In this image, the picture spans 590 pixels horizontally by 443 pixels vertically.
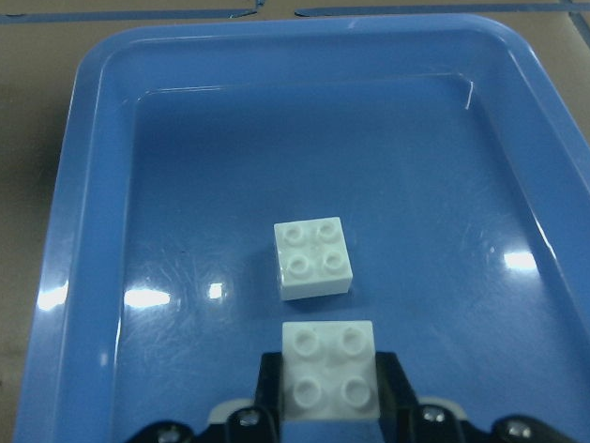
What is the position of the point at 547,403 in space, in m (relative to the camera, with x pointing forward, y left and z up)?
(0.187, -0.109, -0.079)

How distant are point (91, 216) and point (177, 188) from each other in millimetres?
51

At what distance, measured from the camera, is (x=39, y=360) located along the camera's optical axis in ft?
0.520

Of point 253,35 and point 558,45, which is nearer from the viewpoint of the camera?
point 253,35

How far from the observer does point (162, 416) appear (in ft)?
0.589

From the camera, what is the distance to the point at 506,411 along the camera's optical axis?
185 mm

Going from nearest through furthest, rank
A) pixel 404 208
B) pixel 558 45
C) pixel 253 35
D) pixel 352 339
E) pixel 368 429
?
pixel 352 339 < pixel 368 429 < pixel 404 208 < pixel 253 35 < pixel 558 45

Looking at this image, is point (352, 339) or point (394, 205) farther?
point (394, 205)

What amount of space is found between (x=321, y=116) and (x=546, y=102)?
0.413 ft

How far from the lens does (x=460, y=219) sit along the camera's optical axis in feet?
0.766

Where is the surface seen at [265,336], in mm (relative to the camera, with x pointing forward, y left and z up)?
(198, 13, -52)

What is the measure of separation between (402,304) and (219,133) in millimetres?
142

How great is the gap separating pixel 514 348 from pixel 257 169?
0.515 ft

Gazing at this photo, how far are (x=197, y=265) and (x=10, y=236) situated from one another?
0.097 m

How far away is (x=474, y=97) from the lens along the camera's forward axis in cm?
28.0

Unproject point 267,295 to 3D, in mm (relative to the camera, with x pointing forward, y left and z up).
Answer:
(208, 13, -35)

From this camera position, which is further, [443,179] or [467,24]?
[467,24]

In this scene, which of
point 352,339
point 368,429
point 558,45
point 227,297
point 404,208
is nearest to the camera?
point 352,339

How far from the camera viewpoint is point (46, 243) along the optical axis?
182mm

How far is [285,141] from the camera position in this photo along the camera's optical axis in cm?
25.7

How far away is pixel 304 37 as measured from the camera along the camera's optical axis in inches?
10.27

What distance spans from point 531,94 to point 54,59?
0.975 ft

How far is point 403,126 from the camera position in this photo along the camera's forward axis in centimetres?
26.6
